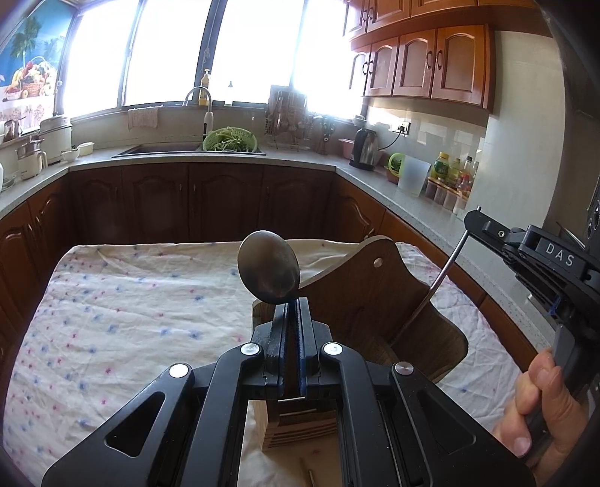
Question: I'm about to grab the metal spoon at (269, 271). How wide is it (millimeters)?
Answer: 28 millimeters

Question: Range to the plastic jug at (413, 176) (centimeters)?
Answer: 83.7 centimeters

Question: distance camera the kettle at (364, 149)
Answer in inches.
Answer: 44.8 inches

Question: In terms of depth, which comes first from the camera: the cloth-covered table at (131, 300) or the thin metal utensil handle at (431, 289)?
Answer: the thin metal utensil handle

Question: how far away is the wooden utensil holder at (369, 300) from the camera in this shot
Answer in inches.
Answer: 5.7 inches

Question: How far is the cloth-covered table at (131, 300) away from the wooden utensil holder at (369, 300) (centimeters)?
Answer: 30.7 centimeters

